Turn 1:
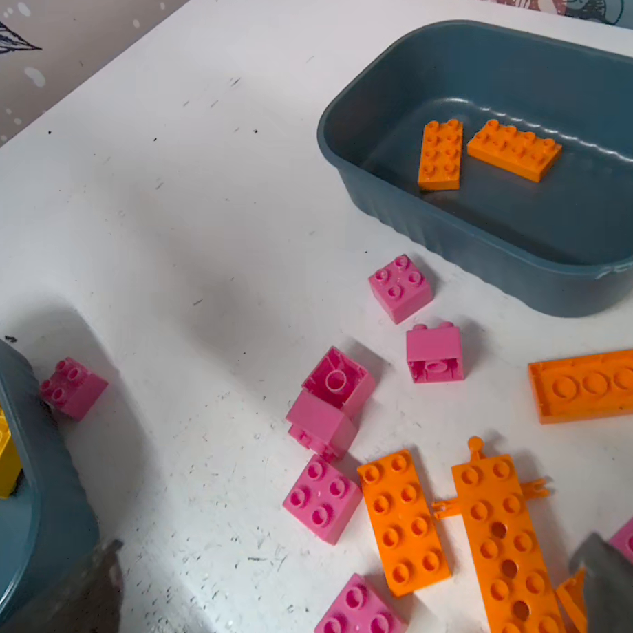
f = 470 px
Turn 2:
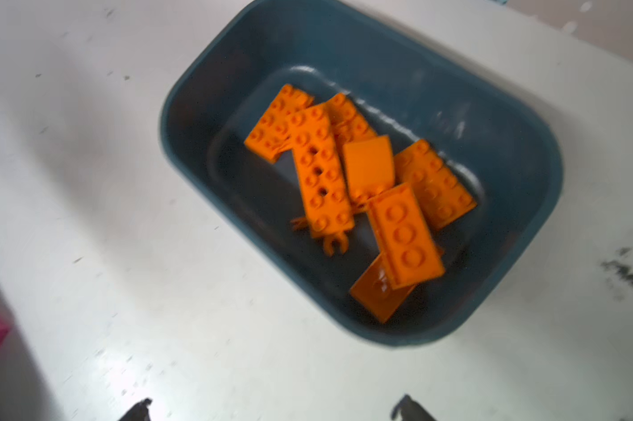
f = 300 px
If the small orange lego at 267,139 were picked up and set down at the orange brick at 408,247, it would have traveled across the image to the right.
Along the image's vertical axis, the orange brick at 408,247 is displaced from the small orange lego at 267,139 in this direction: down.
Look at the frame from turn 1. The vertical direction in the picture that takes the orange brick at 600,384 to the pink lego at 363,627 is down.
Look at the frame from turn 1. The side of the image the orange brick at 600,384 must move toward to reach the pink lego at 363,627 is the left.
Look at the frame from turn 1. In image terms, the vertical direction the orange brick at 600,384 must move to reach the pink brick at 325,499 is down.
